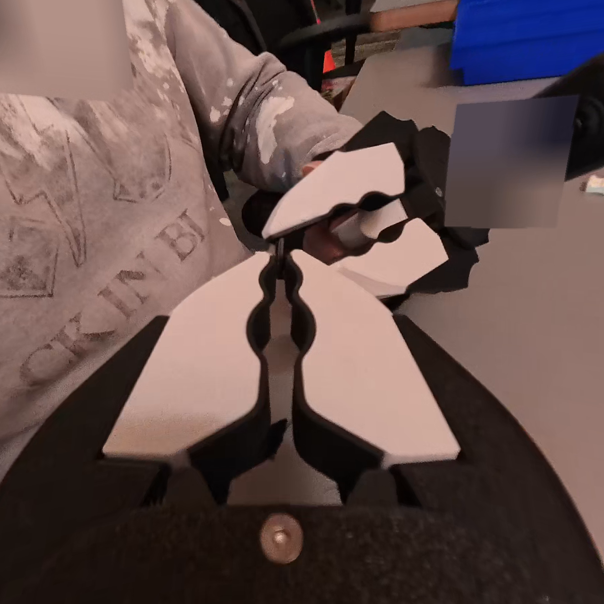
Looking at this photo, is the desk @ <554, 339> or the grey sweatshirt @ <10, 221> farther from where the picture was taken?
desk
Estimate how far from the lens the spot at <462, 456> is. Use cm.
6.7
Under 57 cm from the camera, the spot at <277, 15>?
no
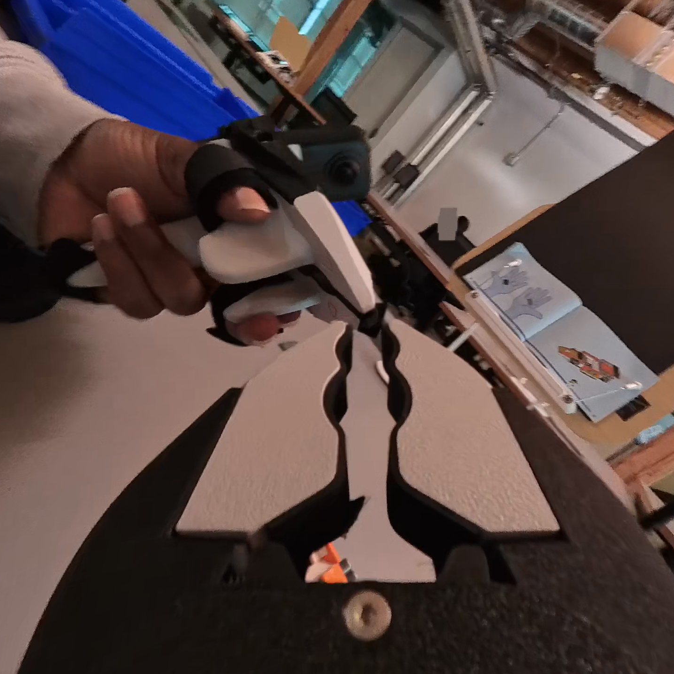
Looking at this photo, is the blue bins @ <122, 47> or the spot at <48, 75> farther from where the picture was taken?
blue bins @ <122, 47>
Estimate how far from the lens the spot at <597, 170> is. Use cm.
402.5
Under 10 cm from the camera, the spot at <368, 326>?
no
